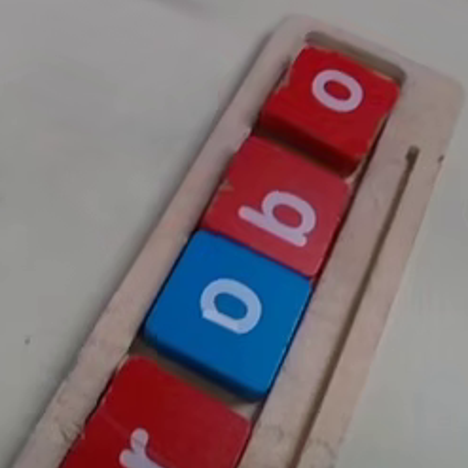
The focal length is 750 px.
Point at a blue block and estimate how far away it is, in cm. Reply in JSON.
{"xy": [226, 311], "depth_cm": 17.2}
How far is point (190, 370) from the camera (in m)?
0.169
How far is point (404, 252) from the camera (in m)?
0.193
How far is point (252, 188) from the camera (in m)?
0.192
